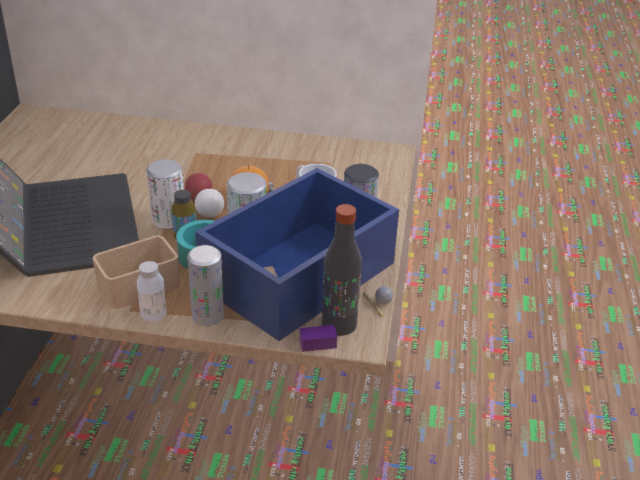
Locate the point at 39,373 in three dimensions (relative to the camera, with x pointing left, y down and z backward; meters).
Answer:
(0.747, 0.356, -2.254)

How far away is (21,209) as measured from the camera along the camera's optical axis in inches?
64.15

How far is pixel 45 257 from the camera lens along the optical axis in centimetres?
152.8

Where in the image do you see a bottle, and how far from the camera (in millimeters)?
[151, 292], 1380 millimeters

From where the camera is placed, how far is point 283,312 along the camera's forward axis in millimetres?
1357

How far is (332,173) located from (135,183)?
0.419 m

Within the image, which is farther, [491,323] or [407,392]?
[491,323]

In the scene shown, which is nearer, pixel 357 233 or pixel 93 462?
pixel 357 233

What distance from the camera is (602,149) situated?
3.348m

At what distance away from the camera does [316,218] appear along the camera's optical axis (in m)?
1.652

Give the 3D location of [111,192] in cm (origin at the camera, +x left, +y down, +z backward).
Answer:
(42.2, -9.6, -171.2)

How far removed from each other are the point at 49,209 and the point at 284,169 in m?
0.493

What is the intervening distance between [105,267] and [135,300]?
8.5 centimetres

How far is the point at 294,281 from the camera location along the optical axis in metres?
1.343

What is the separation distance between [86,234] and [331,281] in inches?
20.70

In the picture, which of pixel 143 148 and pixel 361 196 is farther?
pixel 143 148

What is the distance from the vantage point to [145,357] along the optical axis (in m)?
2.316

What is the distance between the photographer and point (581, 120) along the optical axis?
354.5 centimetres
